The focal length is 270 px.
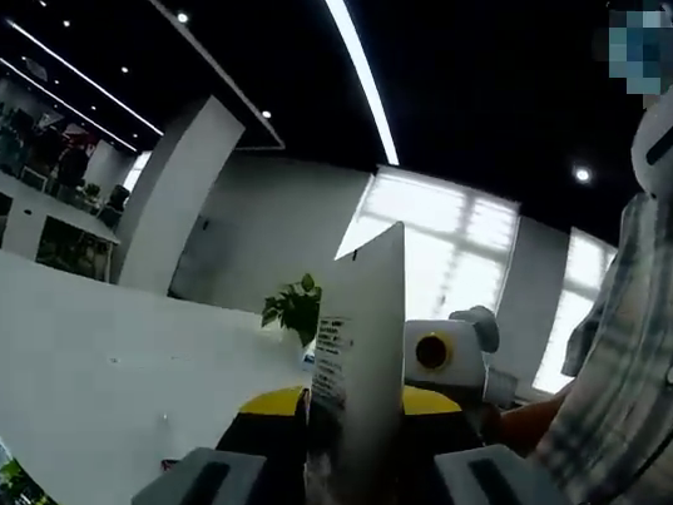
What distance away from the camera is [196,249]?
340.1cm

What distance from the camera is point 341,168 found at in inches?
124.32

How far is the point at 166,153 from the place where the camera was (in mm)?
2250

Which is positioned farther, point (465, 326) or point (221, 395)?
point (221, 395)

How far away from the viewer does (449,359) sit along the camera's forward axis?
6.17 inches

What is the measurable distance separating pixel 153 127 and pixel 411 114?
438.1 centimetres

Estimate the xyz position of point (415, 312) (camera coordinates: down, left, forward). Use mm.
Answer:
(579, -763, 2437)

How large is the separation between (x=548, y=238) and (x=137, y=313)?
334.8 centimetres

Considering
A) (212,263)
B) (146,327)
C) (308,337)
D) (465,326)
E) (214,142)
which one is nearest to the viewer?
(465,326)

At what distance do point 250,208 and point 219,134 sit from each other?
3.565ft

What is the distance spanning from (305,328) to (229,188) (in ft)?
10.20

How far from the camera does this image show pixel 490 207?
2.51m

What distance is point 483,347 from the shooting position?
0.532ft

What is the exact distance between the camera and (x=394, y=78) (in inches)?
73.63

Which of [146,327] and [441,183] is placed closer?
[146,327]

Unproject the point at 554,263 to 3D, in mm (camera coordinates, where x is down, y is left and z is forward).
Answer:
(81, -2293, 2092)

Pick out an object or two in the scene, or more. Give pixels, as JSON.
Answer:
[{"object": "table", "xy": [84, 351]}, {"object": "tube", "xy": [360, 326]}, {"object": "plaid shirt", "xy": [648, 364]}]

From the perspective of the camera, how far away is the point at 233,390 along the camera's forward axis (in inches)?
23.75
